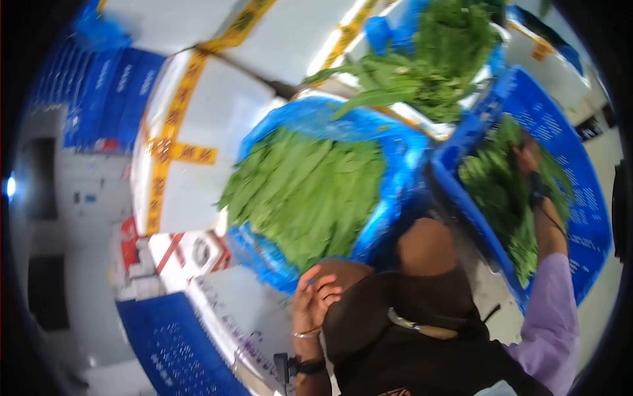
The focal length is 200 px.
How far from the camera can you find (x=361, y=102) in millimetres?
495

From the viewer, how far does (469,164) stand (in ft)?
1.576

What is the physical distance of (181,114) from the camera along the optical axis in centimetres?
41.1

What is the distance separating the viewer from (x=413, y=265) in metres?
0.343

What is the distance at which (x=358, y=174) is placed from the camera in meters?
0.529

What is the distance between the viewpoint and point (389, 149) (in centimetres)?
47.9

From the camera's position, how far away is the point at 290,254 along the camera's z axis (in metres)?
0.675

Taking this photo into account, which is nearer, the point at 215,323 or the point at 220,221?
the point at 215,323

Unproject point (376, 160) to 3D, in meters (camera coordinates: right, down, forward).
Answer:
(0.155, -0.138, 0.531)

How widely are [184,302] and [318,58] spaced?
1.004 m

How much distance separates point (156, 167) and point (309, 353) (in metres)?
0.615

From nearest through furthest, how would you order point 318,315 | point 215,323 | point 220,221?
point 318,315, point 215,323, point 220,221

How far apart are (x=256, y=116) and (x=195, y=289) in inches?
25.28

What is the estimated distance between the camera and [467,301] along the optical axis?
33.0 cm

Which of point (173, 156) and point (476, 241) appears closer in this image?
point (173, 156)

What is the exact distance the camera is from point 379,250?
0.579m

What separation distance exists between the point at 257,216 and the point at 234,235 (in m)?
0.199

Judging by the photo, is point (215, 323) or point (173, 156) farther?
point (215, 323)

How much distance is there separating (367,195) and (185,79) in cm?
57.7

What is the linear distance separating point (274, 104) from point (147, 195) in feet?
1.693

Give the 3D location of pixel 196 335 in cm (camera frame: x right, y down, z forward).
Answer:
(-44.5, 45.4, 53.3)

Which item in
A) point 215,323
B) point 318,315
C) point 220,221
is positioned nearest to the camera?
point 318,315

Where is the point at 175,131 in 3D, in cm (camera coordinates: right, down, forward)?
(-39.5, -21.5, 42.1)
